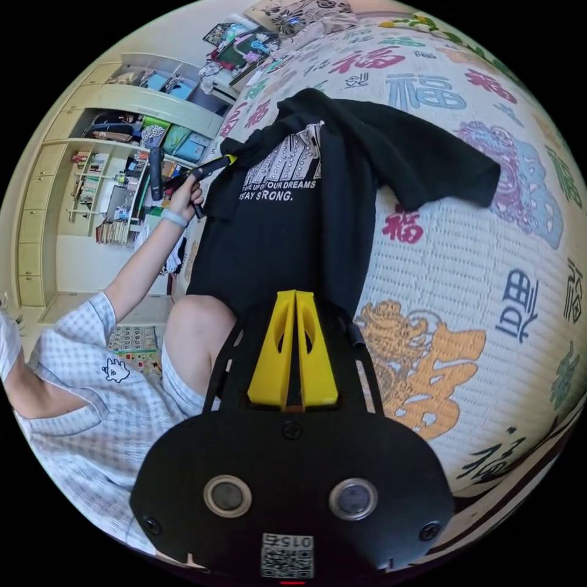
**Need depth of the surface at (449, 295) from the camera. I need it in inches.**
approx. 5.5 inches

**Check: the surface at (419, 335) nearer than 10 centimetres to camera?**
no

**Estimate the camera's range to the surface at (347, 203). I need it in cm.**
approx. 20.4 centimetres

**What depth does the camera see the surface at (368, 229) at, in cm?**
approx. 19.1 centimetres

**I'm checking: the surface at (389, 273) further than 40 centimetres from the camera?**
no

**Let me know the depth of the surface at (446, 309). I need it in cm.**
approx. 14.0 centimetres

